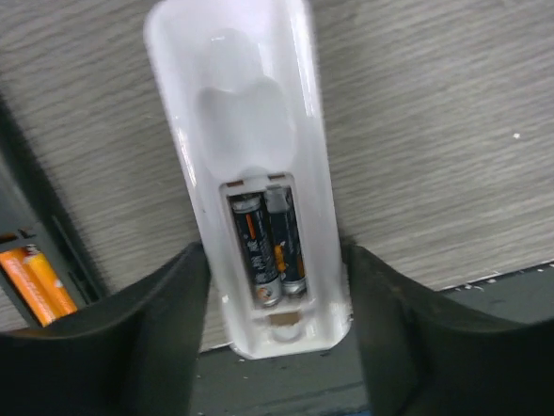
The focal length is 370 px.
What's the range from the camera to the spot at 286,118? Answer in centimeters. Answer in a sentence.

The spot at 286,118 lies at roughly 11.5 centimeters from the camera.

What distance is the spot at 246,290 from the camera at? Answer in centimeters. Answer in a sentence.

The range from the camera to the spot at 246,290 is 14.1 centimeters.

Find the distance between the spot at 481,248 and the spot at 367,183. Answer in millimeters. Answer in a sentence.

A string stretched from the spot at 481,248 to the spot at 367,183 would measure 55 millimeters.

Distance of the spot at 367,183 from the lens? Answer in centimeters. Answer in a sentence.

The depth of the spot at 367,183 is 13.8 centimeters.

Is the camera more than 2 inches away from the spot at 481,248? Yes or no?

Yes.

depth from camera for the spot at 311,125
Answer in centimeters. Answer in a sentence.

In camera coordinates, the spot at 311,125 has a depth of 11.6 centimeters.

